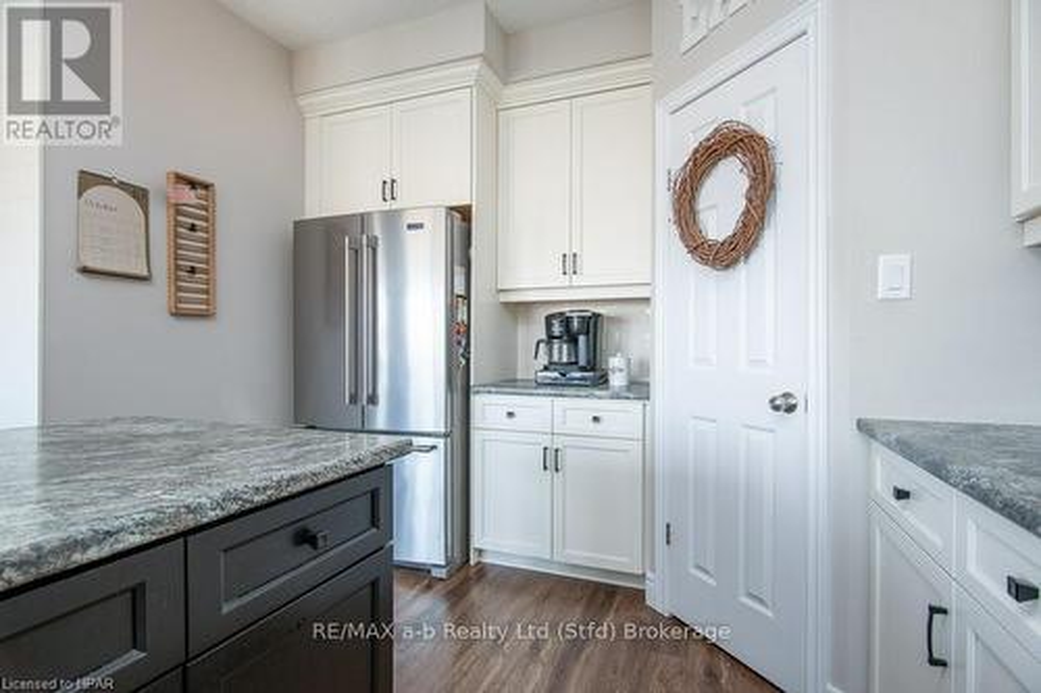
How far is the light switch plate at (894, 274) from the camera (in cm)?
146.9
